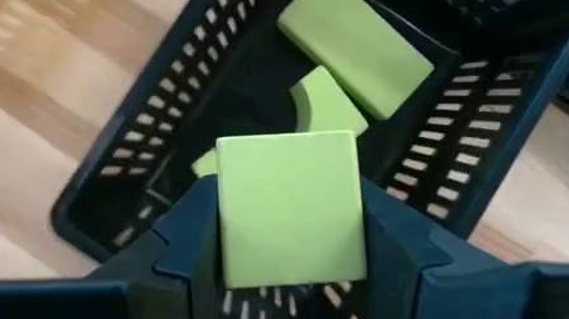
Measured from the camera's view, what's the offset of the small light-green foam cube at (291, 222) from the black bin at (491, 13) in left/right, up/down and forward/back? Answer: 8.5 cm left, 6.2 cm down, 7.2 cm back
Can you tell me if the small light-green foam cube at (291, 222) is narrow enough for a gripper that opens to 6 cm? Return a boolean. Answer: true
